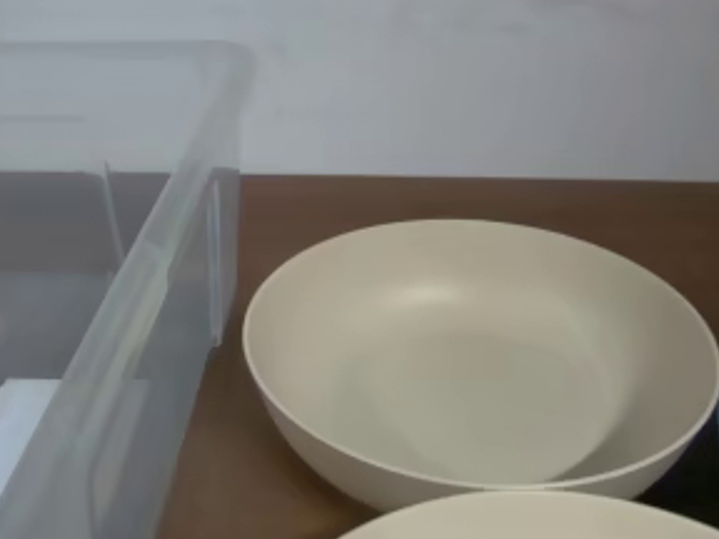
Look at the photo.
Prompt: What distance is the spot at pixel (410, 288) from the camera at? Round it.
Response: 0.44 metres.

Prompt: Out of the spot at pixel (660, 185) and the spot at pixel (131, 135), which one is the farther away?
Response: The spot at pixel (660, 185).

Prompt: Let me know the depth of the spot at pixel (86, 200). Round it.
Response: 0.47 metres.

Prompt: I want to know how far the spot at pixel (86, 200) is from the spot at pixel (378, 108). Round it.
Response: 0.23 metres.

